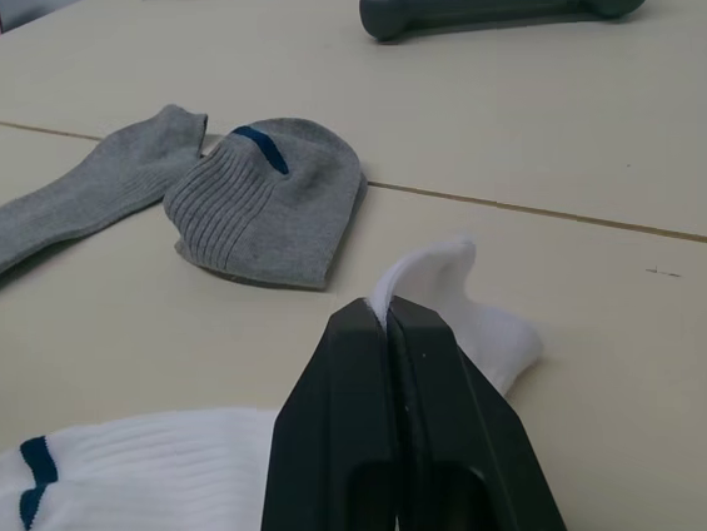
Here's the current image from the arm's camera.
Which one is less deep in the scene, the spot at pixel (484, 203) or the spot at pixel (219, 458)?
spot at pixel (219, 458)
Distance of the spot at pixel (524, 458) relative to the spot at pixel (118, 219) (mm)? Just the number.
258
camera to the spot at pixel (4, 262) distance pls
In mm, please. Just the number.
236
